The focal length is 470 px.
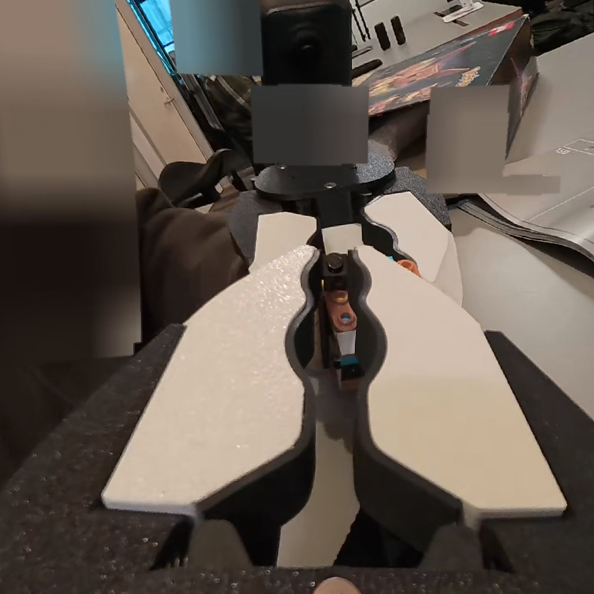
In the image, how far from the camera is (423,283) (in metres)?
0.108

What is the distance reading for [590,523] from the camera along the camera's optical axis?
0.061 metres

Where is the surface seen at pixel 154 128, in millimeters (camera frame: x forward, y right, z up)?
(3716, -1086, 1313)

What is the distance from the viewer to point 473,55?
1.706 feet

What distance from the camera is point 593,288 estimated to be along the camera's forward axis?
26.0cm

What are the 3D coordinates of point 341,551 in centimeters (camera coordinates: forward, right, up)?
(21.1, 2.1, -11.3)

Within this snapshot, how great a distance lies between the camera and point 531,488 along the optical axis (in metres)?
0.065

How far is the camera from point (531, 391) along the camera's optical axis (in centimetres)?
8.0

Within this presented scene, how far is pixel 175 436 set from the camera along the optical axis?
75 millimetres

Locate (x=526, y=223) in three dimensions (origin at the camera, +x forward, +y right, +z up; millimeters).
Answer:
(324, 168, 53)

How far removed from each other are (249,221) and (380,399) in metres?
0.147

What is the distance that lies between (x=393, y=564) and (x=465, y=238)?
0.250 metres

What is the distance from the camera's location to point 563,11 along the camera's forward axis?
373.1cm

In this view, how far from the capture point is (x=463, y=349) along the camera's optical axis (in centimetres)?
8.9
